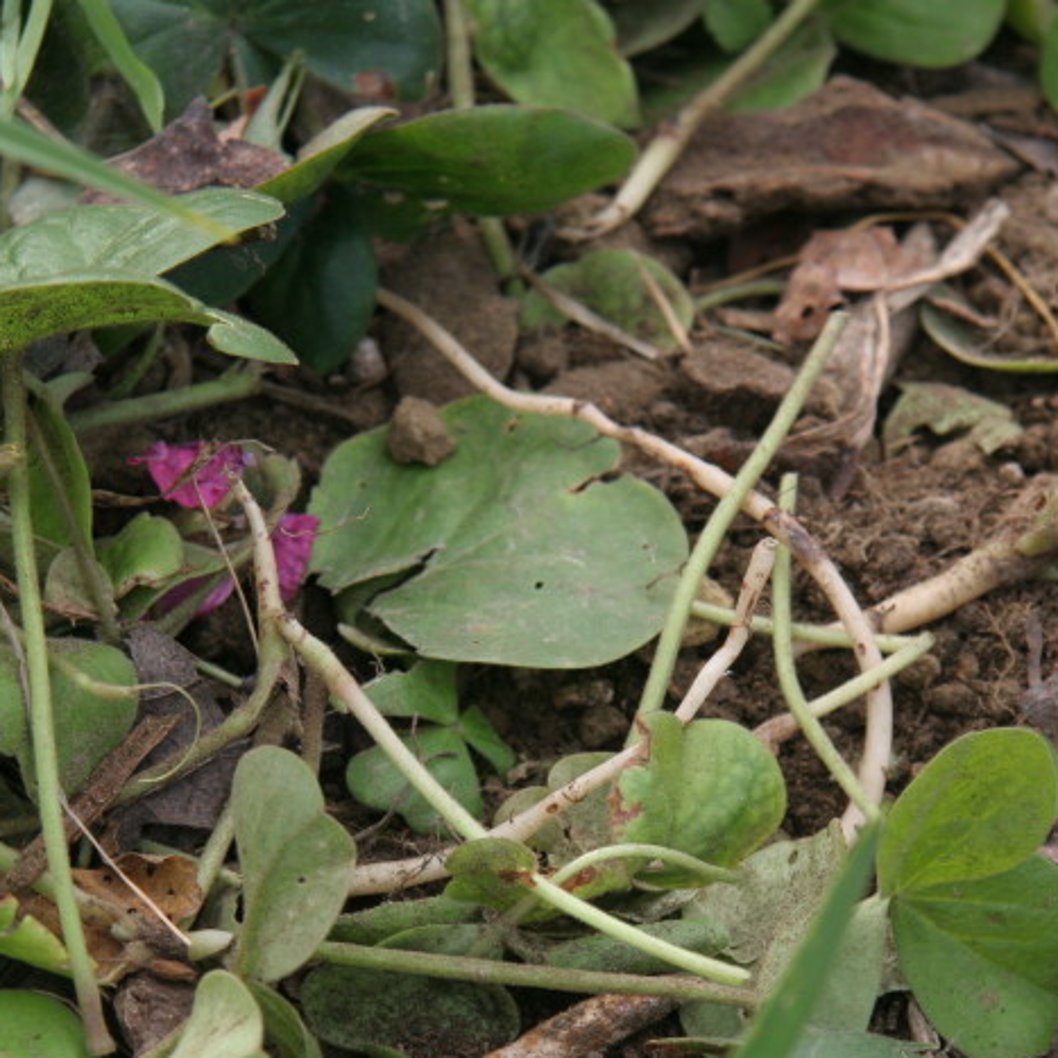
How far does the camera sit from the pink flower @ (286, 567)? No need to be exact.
about 28 centimetres
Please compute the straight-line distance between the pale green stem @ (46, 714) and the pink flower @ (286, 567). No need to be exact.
about 4 centimetres
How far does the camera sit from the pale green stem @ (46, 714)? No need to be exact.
about 25 centimetres
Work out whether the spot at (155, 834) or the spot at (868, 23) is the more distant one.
the spot at (868, 23)
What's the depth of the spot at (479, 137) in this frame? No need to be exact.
about 29 centimetres
